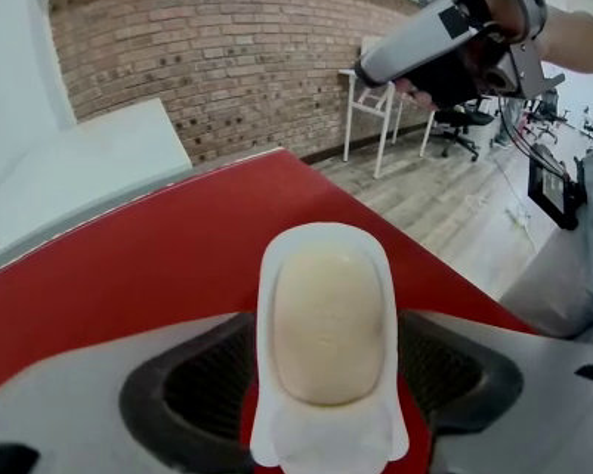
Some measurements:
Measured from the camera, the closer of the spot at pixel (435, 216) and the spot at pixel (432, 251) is the spot at pixel (432, 251).
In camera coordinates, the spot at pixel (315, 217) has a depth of 0.28 m.
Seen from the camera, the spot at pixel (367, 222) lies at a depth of 0.26 m.
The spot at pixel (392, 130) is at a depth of 2.30 m.
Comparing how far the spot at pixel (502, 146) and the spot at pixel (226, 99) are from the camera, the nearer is the spot at pixel (226, 99).
